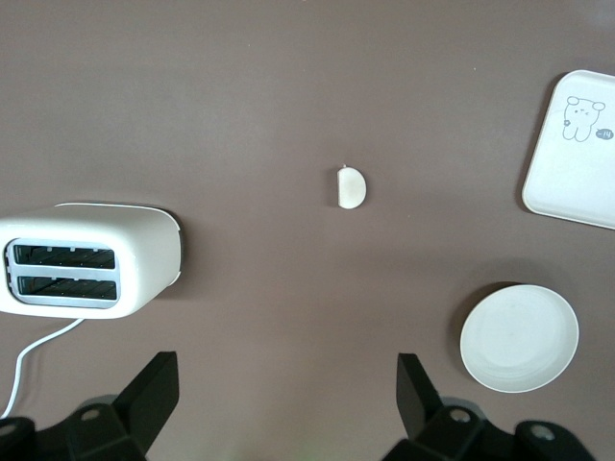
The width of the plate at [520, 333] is 196 mm.
